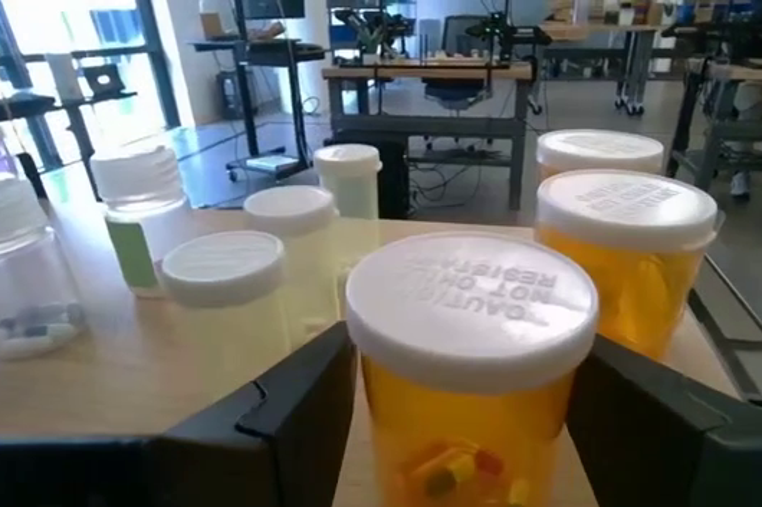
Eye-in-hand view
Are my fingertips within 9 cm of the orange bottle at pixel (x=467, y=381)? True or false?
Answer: true
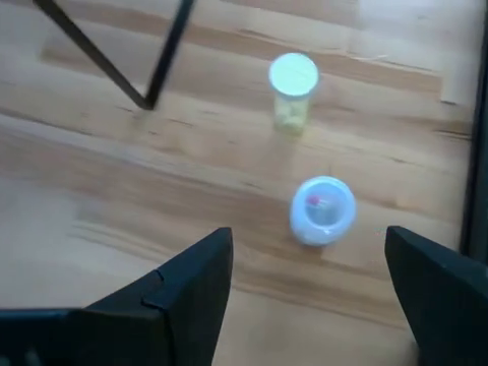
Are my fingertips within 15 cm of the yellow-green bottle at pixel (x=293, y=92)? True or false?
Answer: true
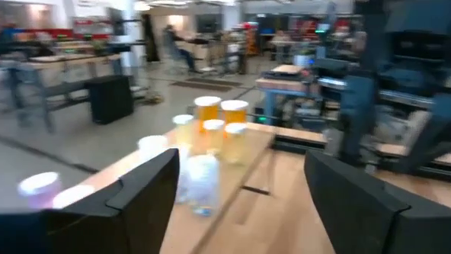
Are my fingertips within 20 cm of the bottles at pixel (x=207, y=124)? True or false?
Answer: false
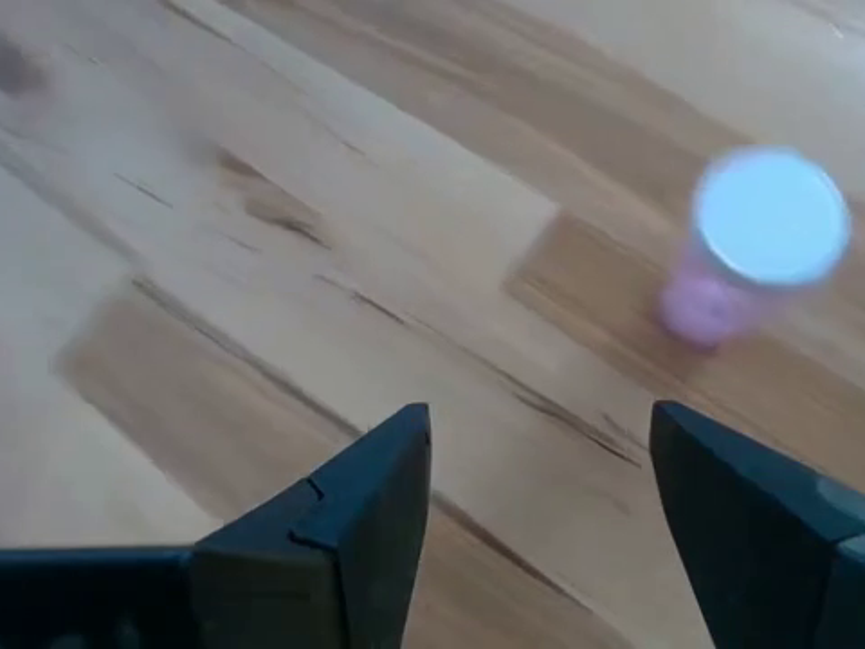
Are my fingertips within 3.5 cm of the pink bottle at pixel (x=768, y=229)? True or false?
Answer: false
